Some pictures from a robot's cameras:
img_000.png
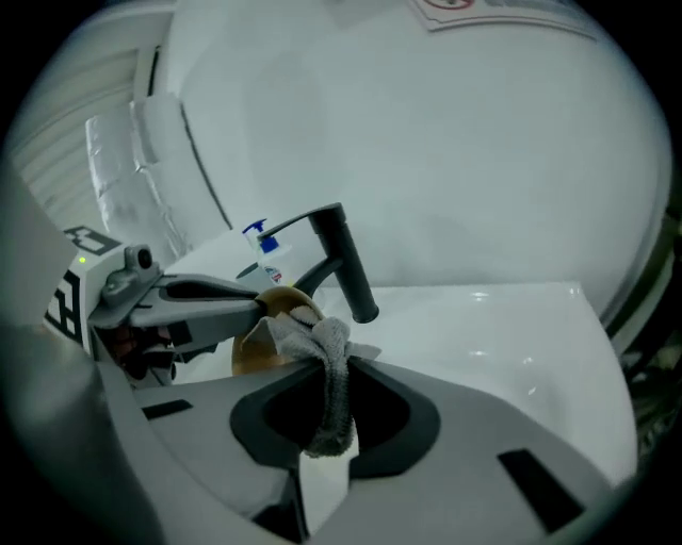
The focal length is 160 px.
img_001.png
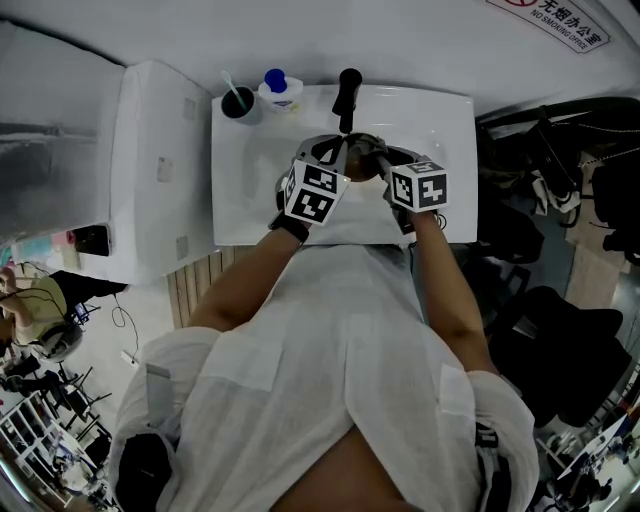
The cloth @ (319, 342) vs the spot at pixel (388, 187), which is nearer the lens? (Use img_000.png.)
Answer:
The cloth @ (319, 342)
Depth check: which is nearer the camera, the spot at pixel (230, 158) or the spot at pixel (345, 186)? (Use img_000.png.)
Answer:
The spot at pixel (345, 186)
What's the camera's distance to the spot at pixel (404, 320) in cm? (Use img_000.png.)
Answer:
22.3 cm
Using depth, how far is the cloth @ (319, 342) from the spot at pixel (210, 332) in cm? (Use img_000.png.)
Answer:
7.9 cm
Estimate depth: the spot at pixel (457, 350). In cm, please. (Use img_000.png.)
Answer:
15.8 cm
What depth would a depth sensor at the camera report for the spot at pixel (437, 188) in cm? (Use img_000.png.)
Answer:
18.4 cm
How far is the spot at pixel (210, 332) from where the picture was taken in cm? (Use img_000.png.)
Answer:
9.2 cm
